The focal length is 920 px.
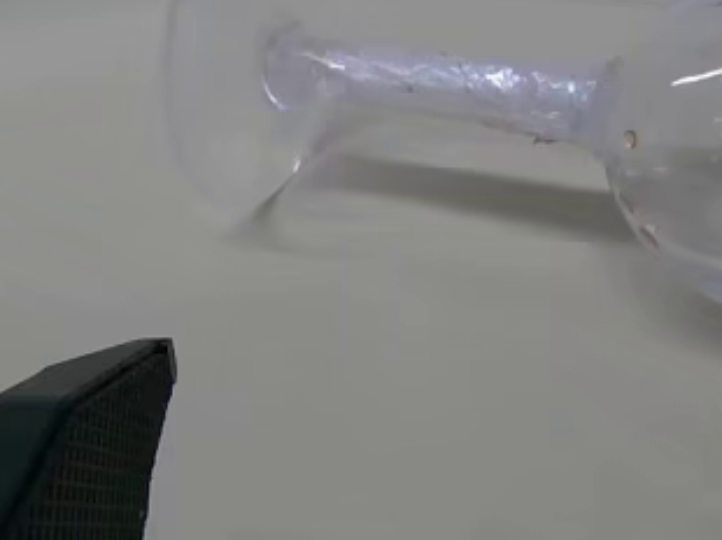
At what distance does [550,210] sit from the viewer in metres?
0.21

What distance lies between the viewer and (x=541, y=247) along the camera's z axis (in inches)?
7.93

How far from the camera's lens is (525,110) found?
0.22 metres

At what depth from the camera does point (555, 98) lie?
0.21m

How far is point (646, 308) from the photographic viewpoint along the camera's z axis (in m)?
0.18

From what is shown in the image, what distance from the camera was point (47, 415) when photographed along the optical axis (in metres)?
0.07

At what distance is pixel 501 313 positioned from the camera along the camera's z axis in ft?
0.62

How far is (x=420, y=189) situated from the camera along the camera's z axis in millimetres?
223

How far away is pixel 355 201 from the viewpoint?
22.4cm
